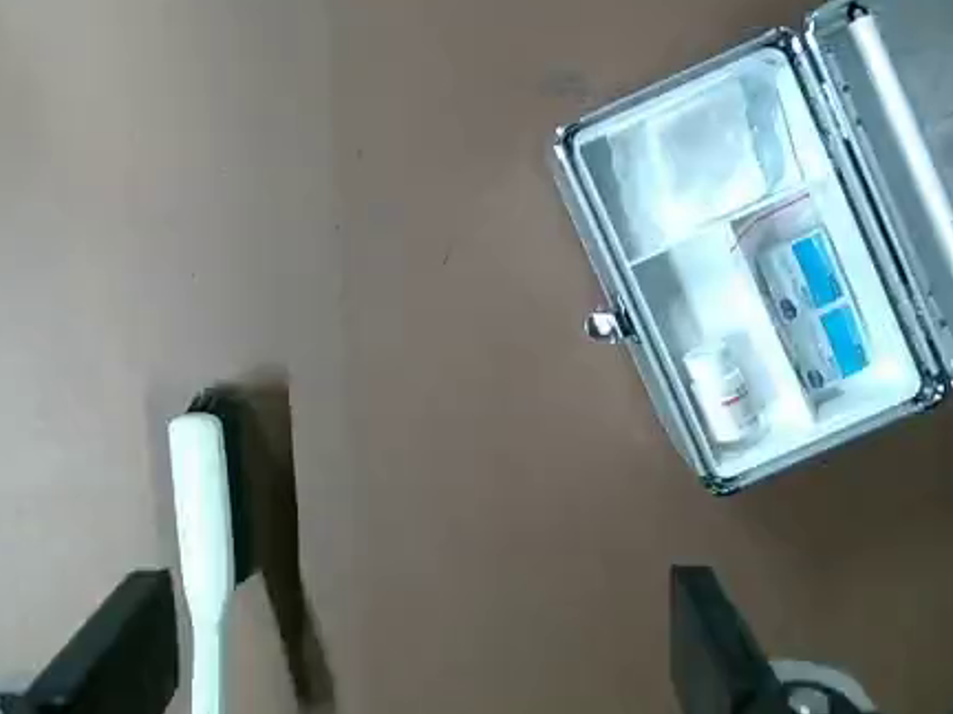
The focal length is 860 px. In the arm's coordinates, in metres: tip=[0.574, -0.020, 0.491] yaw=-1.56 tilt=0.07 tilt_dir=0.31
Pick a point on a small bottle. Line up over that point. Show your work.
Small bottle: pixel (724, 399)
Spot straight below the gripper: (483, 321)
Gap right in the picture ≈ 0.152 m
Gap up in the picture ≈ -0.041 m
Picture right, in the arm's axes = (cos(yaw), sin(yaw)) = (cos(-1.56), sin(-1.56)) = (0.011, -1.000)
Picture up, in the arm's axes = (-sin(yaw), cos(yaw)) = (1.000, 0.011)
Move = gap right * picture right + gap up * picture up = 0.152 * (0.011, -1.000) + (-0.041) * (1.000, 0.011) = (-0.039, -0.152) m
New position = tip + move = (0.574, -0.020) + (-0.039, -0.152) = (0.535, -0.172) m
Distance to move = sqrt((-0.039)^2 + (-0.152)^2) = 0.157 m
Lined up already (within 0.02 m)? 0.157 >= 0.02, so no
